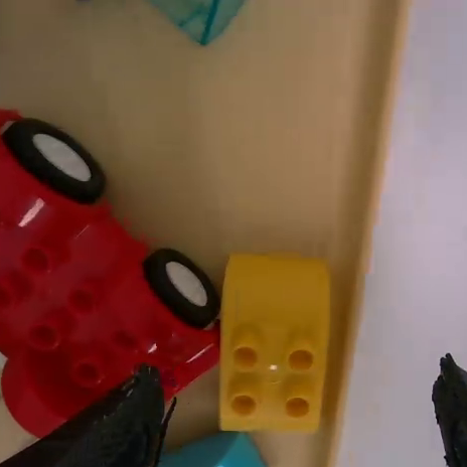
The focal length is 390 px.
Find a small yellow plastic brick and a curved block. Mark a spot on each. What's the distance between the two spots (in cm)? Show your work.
Small yellow plastic brick: at (275, 296), depth ≈ 11.5 cm
Curved block: at (225, 457), depth ≈ 13.1 cm
Difference in the image plane ≈ 5.9 cm
Depth difference = 13.1 − 11.5 = 1.6 cm
Total distance = √(difference in the image plane² + depth difference²) = √(5.9² + 1.6²) = 6.1 cm
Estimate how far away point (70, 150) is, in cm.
11.2
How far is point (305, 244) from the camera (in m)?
0.13
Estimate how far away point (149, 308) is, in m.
0.11
